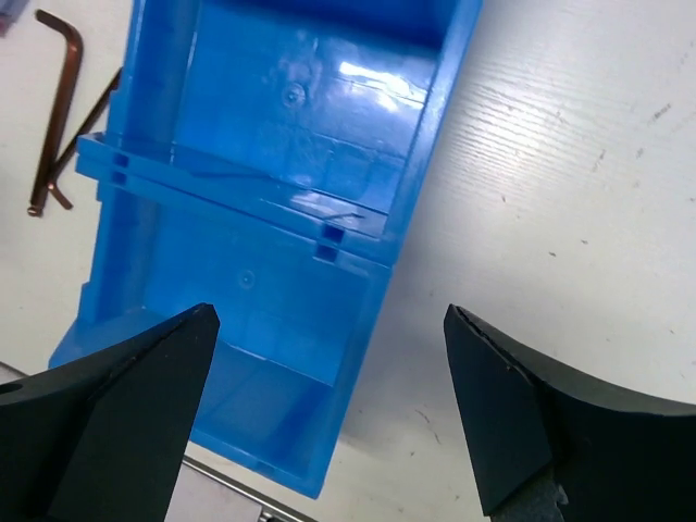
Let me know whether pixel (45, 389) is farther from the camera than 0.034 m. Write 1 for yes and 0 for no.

1

